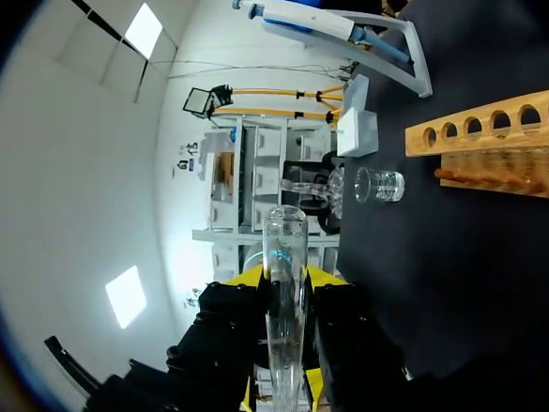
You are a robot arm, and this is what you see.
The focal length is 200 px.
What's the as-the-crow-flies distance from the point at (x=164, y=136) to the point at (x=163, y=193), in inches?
29.9 in.

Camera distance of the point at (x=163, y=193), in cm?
233.6 cm.

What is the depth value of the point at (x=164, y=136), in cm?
222.8 cm.

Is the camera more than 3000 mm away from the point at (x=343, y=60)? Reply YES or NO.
NO.

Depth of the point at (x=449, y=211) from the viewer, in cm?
19.1 cm.

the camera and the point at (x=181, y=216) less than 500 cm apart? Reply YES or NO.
YES.

